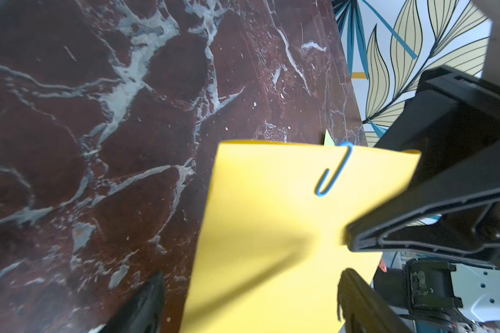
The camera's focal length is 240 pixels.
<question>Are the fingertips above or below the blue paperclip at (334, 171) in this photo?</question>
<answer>below</answer>
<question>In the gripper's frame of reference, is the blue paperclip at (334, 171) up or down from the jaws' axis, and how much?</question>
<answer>39 mm up</answer>
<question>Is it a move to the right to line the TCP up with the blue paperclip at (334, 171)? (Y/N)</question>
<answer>Y</answer>
